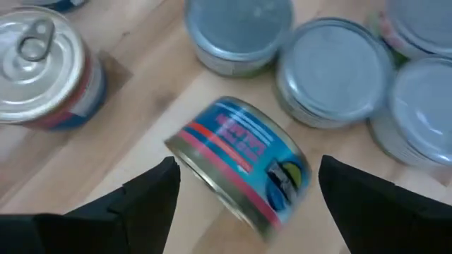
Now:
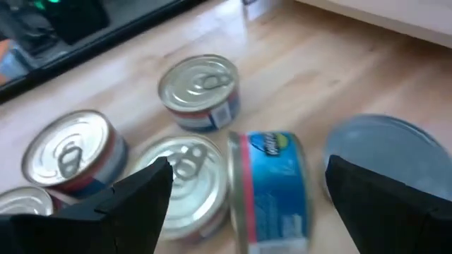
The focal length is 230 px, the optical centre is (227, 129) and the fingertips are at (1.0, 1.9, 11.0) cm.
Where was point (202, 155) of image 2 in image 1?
[48, 31]
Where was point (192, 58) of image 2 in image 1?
out of view
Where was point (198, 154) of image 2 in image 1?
[43, 31]
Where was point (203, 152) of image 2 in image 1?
[49, 27]
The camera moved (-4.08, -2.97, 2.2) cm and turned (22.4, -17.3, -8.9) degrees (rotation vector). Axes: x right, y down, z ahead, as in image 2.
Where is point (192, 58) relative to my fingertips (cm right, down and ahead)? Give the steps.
In image 1: out of view, so can't triangulate
Depth: about 26.0 cm
Right of the camera = (x - centre x) * depth / focal length = (192 - 227) * 26.0 / 230 = -4.0 cm
Down from the camera = (y - centre y) * depth / focal length = (58 - 129) * 26.0 / 230 = -8.0 cm
Offset = (right, down, depth) - fingertips = (-4.0, -8.0, 26.0) - (1.0, 1.9, 11.0) = (-5.0, -9.9, 15.0) cm
If I closed now, would that point be between the fingertips? no
